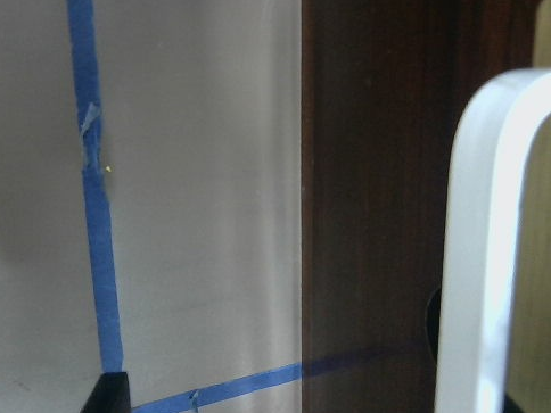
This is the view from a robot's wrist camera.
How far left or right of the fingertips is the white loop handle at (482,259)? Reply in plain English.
Lining my fingers up with the white loop handle at (482,259) takes a sideways move of 4.2 centimeters to the right.
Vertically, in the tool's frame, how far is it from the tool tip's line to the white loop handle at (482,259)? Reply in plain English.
Measured in the wrist cam image, the white loop handle at (482,259)'s vertical distance from the end effector's aim line is 4.6 centimeters up.
